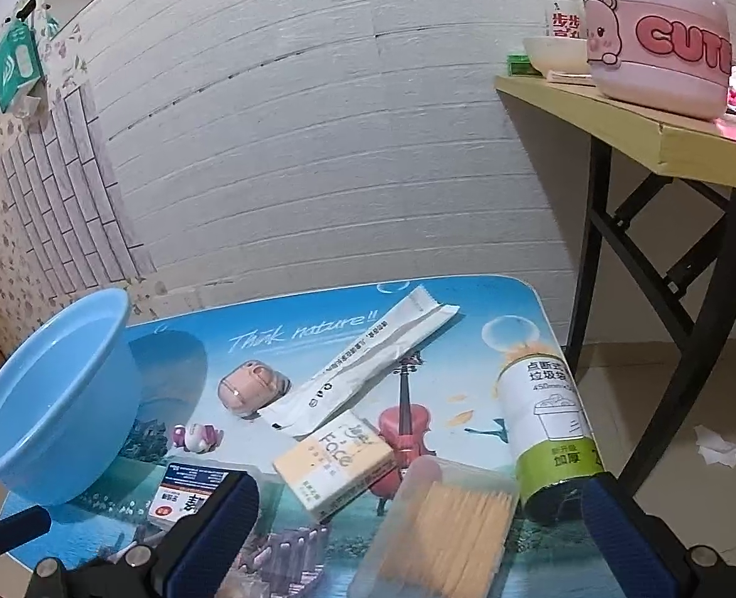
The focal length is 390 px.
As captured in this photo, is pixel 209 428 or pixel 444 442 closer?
pixel 444 442

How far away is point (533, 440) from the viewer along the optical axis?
0.557ft

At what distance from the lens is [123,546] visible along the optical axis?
0.20 m

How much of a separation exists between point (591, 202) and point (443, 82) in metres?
0.34

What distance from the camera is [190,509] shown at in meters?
0.19

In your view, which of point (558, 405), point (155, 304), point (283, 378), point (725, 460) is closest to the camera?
point (558, 405)

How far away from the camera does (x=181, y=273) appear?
966 mm

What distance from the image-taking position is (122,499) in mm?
232

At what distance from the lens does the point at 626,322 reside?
0.82 m

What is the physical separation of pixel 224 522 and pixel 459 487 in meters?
0.15

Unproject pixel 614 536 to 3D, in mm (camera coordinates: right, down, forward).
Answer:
(60, 57, 66)

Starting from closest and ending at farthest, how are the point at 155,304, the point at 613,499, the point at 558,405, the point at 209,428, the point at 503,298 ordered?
the point at 613,499, the point at 558,405, the point at 209,428, the point at 503,298, the point at 155,304

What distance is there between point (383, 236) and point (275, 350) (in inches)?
20.52

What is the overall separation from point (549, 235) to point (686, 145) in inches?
26.88

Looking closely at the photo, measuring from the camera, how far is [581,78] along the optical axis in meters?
0.34

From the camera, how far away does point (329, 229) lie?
0.84 meters

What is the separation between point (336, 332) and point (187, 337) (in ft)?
0.63

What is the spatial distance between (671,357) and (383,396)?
1.02 meters

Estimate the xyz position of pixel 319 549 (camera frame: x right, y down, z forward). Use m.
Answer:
(-0.032, 0.138, 0.181)

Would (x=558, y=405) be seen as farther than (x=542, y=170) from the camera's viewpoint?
No

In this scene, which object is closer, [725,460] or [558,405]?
[558,405]

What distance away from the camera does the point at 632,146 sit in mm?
150

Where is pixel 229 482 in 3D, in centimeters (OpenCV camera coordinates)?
(-4.1, 4.9, 9.4)
